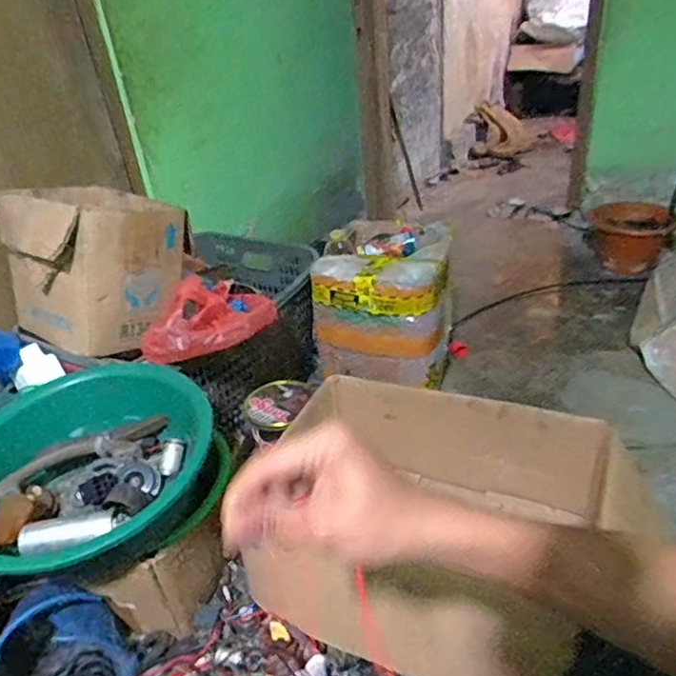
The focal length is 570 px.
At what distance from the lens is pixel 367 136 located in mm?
1745

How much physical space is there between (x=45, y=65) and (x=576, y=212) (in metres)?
1.949

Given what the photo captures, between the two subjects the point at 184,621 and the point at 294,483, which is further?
the point at 184,621

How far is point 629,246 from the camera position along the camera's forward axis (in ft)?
5.433

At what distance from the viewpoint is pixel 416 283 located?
3.681 ft

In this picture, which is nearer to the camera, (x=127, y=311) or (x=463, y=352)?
(x=127, y=311)

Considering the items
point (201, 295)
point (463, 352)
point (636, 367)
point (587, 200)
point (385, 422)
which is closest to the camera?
point (201, 295)

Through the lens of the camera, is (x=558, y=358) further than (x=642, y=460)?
Yes

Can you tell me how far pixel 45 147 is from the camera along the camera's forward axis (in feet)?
3.699

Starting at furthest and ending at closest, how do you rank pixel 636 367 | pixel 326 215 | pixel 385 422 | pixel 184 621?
pixel 326 215
pixel 636 367
pixel 385 422
pixel 184 621

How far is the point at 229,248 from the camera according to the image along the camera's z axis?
1.411 m

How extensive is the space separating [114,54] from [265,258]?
21.45 inches

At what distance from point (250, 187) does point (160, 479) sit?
1217 millimetres

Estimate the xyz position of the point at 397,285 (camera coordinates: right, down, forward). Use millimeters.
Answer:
(118, -105, 1124)

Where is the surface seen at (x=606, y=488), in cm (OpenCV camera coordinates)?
(44.1, 24.8, 92.9)

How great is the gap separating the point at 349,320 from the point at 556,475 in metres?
0.505

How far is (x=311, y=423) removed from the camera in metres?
1.034

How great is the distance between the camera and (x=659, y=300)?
4.798 feet

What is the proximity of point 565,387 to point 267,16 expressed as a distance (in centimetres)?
126.5

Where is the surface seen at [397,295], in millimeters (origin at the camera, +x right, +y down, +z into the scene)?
(118, -84, 1130)

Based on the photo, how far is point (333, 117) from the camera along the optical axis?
1.736m

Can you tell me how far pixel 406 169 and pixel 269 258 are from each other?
1.440 metres

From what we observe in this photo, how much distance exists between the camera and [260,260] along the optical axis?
1403mm
